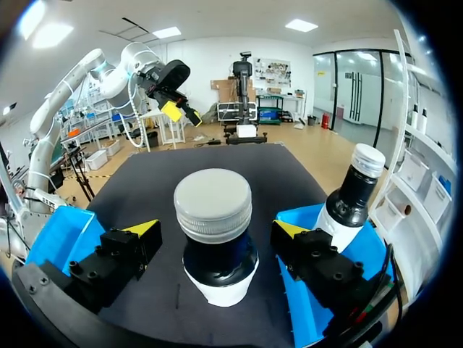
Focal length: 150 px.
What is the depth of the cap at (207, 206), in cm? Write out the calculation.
True size: about 3.5 cm
Opposite edges: (176, 210), (251, 201)
Size in the image = sqrt((251 - 176)^2 + (210 - 201)^2) = 76 px
Distance = focal length * true size / size in the image = 150 * 3.5 / 76 = 6.9 cm
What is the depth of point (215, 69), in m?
3.431
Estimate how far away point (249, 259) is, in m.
0.097
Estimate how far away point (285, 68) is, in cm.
341.4
